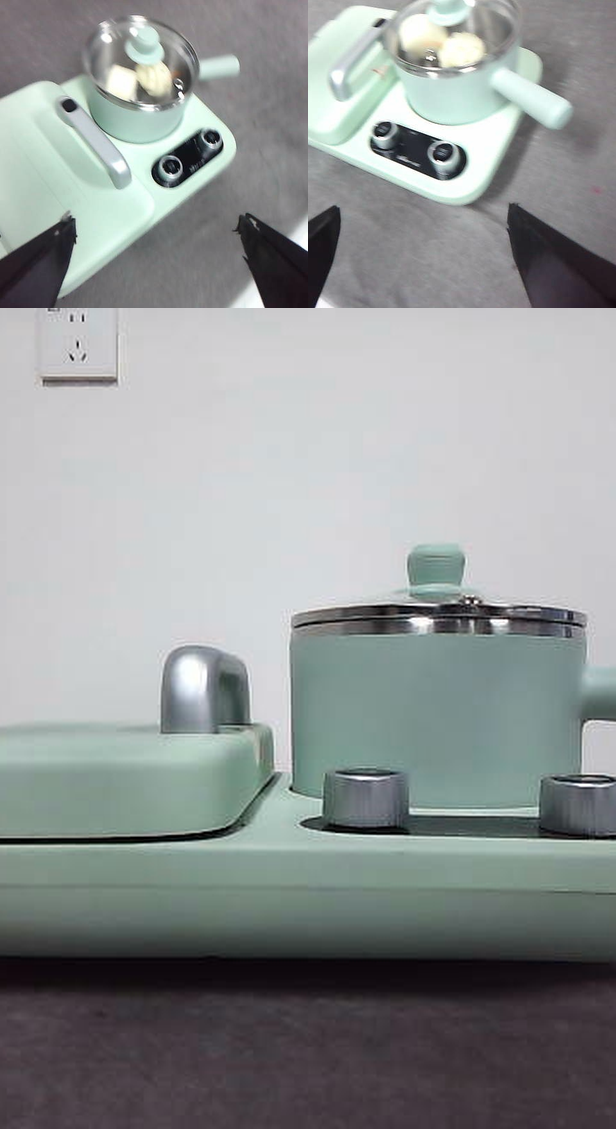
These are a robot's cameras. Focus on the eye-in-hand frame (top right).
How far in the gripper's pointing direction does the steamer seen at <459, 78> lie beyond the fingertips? ~225 millimeters
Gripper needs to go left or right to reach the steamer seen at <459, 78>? right
